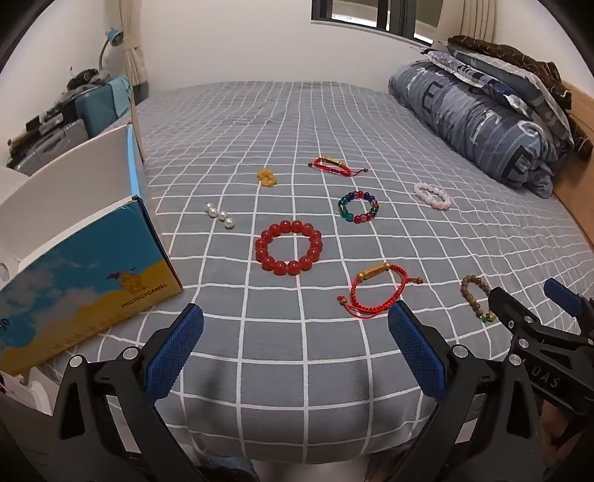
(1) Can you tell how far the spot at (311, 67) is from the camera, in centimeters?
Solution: 94.6 cm
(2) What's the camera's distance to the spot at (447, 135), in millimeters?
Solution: 663 mm
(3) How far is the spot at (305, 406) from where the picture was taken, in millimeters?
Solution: 135 mm
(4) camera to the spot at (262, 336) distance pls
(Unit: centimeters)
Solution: 17.2 cm
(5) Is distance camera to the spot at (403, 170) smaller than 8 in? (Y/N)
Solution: N
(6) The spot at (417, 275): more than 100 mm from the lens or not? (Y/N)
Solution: Y
